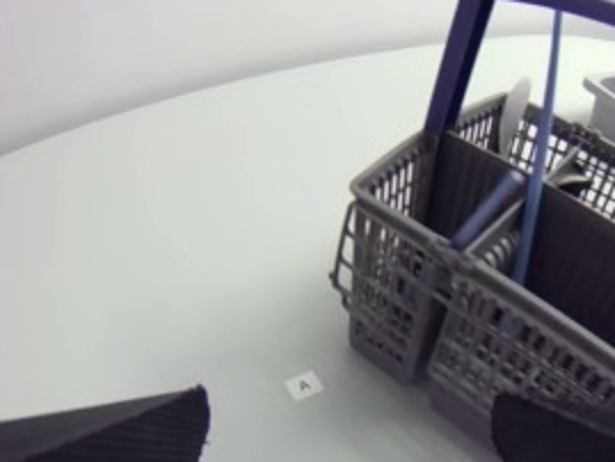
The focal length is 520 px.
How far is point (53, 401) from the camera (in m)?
0.27
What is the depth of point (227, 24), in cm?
50.7
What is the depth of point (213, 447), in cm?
26.2
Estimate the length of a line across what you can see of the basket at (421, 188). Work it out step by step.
True span: about 15.6 cm
Edges: (352, 341), (481, 102)
Apparent span = sqrt((481 - 352)^2 + (341 - 102)^2) = 272 px
